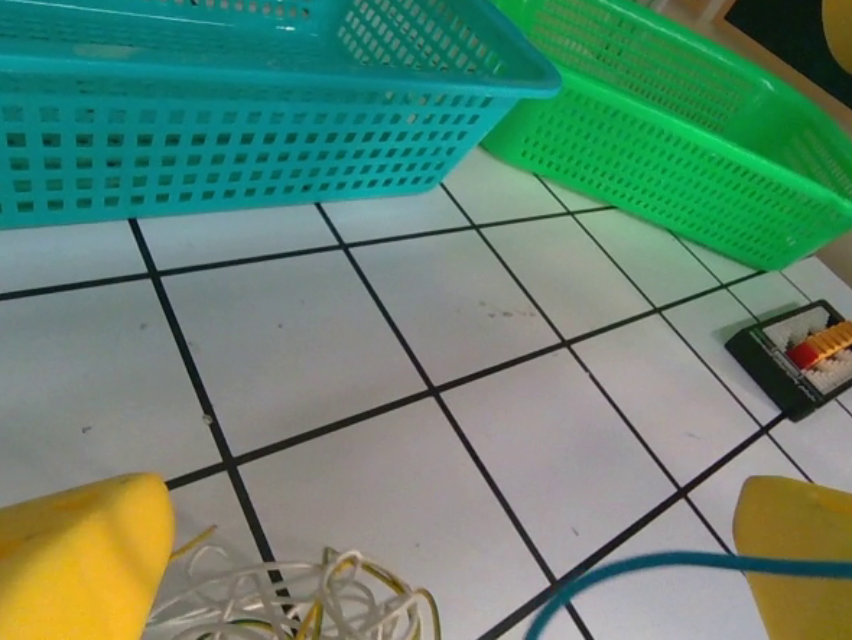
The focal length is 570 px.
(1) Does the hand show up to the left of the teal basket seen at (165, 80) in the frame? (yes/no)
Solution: No
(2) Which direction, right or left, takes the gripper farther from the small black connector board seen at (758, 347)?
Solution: Left
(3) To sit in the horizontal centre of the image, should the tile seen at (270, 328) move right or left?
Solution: Right
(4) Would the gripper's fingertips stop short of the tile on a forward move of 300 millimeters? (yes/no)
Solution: No
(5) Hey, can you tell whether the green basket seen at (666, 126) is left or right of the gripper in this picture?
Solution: Right
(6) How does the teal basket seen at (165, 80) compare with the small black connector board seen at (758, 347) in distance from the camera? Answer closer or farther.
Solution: Closer
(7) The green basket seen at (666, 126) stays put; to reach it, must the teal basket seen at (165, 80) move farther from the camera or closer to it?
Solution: Farther
